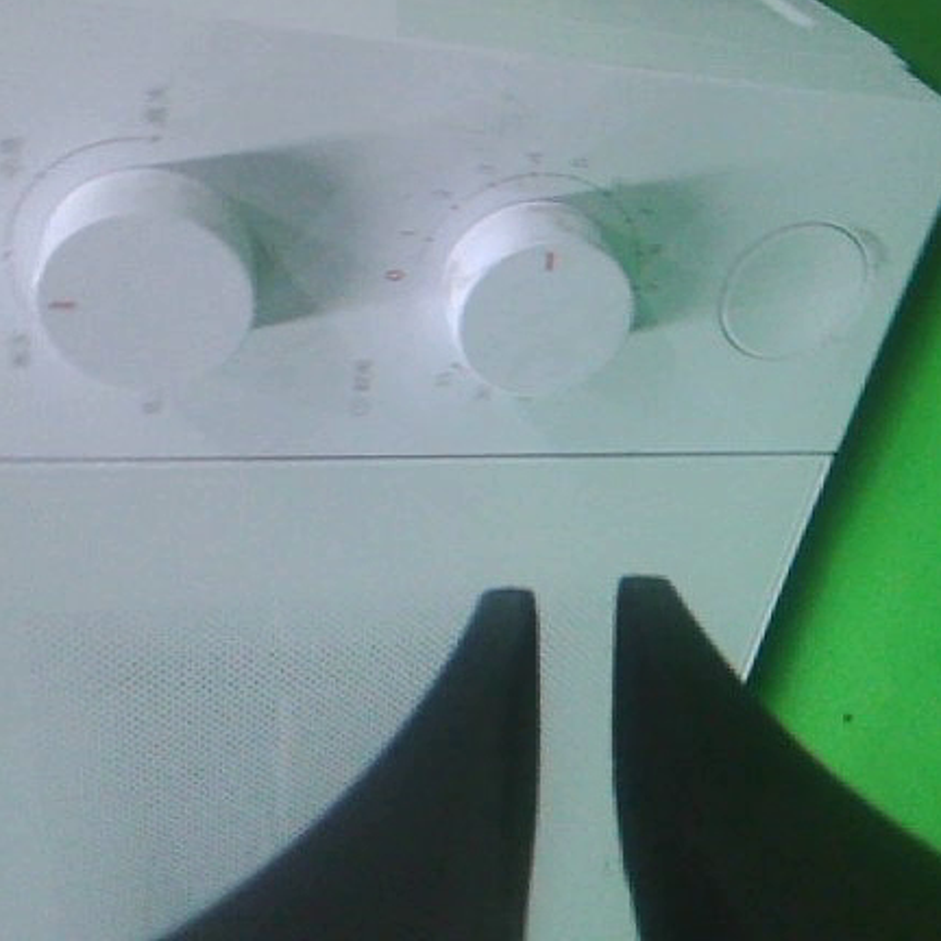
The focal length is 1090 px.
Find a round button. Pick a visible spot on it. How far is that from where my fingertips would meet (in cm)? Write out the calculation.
Where the fingertips would meet: at (555, 661), depth ≈ 12.0 cm
Round button: at (144, 275), depth ≈ 18.9 cm
Ahead = object depth - fingertip depth = 18.9 - 12.0 = 6.9 cm
Right of the fingertips ≈ -7.1 cm
Down from the fingertips ≈ -4.9 cm
Distance = sqrt(ahead^2 + right^2 + down^2) = sqrt(6.9^2 + (-7.1)^2 + (-4.9)^2) = 11.0 cm
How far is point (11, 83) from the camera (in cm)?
18.1
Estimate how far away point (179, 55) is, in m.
0.18
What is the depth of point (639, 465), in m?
0.26
